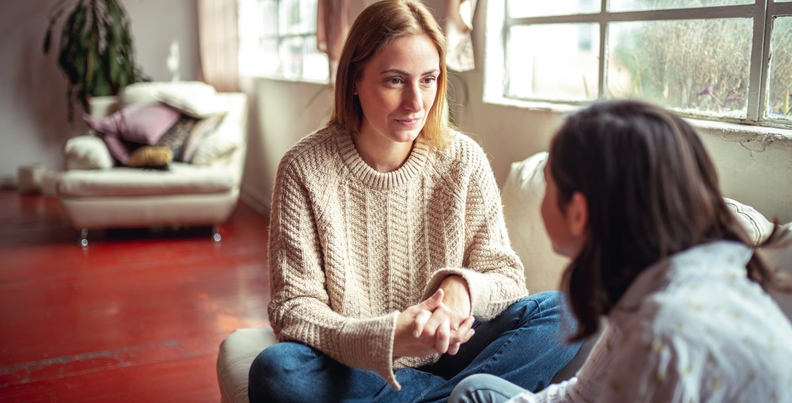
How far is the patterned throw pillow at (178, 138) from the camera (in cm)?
463.3
